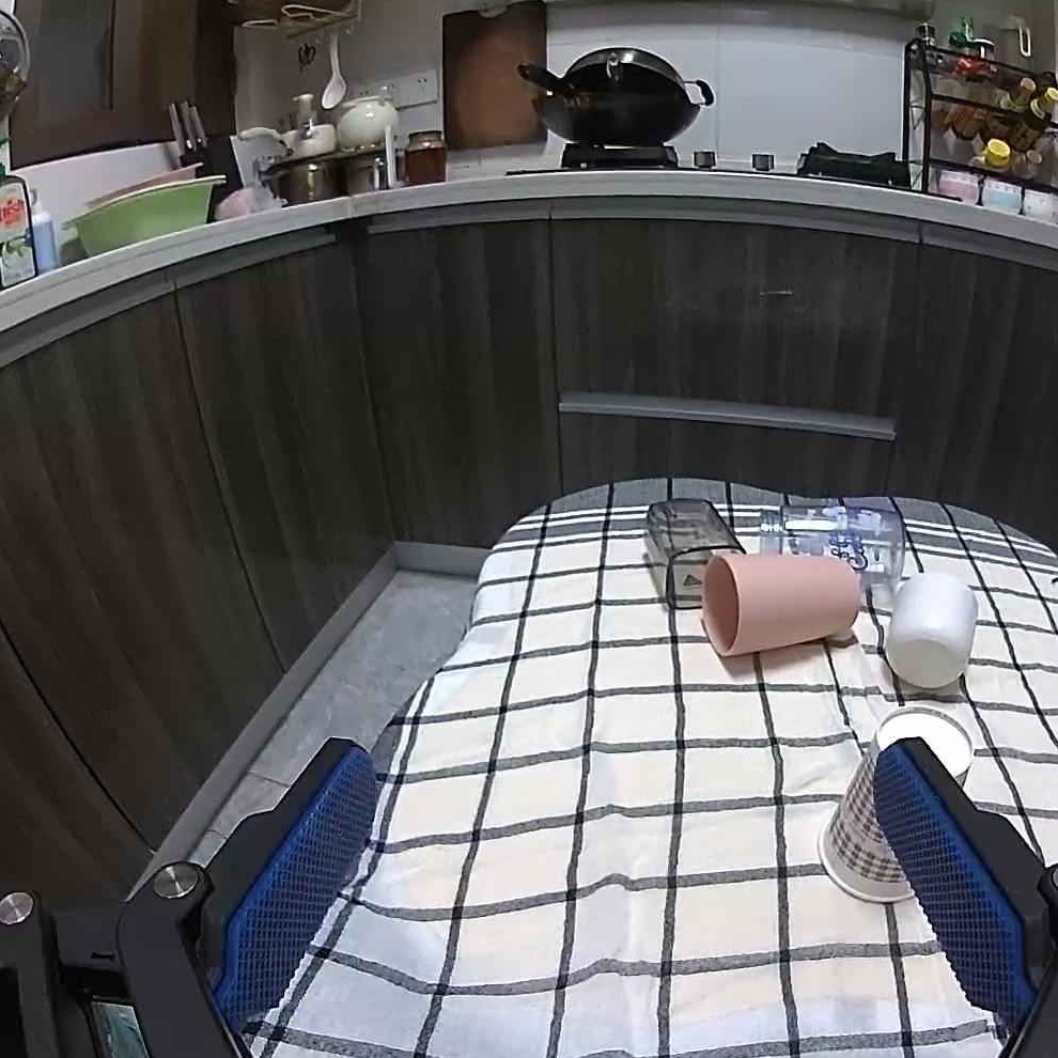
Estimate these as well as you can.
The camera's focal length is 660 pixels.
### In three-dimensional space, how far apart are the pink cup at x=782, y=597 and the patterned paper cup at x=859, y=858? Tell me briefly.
approx 19.7 centimetres

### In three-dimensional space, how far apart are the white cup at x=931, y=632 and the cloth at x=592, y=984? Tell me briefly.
approx 31.0 centimetres

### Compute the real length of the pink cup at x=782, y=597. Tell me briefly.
It's about 11.8 centimetres long.

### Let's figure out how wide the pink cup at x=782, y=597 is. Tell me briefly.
roughly 6.5 centimetres

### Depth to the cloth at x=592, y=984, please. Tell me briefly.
That's 26.8 centimetres.

